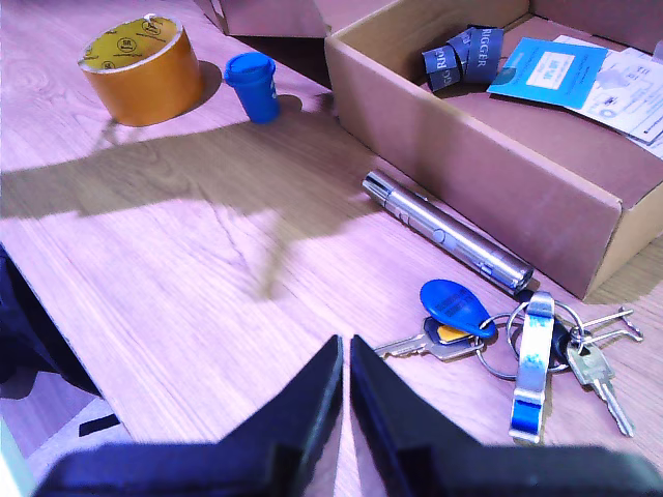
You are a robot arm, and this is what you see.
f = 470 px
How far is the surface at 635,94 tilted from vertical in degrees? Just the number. 90
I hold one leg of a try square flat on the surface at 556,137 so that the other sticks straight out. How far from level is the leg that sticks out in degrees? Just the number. 90
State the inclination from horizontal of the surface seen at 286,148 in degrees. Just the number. 0
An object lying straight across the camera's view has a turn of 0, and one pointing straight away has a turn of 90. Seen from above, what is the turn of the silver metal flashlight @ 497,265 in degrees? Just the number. 49
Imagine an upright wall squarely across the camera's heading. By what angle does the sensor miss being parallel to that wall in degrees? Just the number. 51
